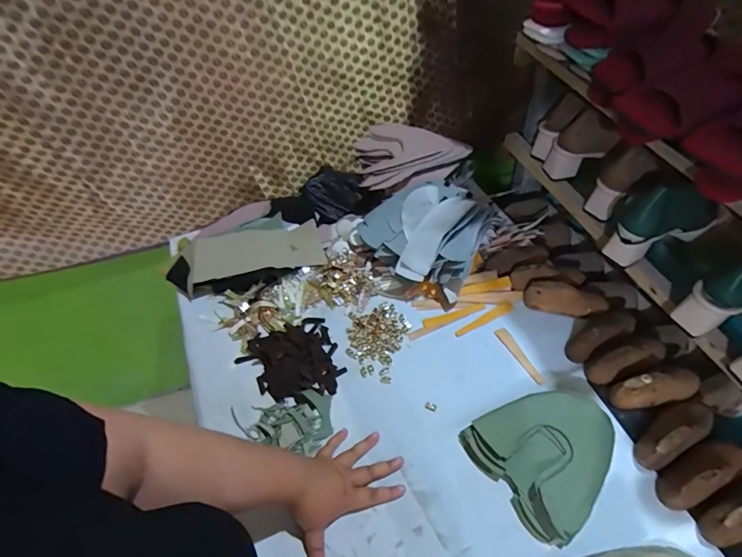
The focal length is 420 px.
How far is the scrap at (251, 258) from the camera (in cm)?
83.0
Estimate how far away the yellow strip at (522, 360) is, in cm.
69.7
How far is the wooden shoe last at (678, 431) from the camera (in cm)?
57.5
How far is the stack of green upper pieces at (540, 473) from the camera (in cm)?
58.1
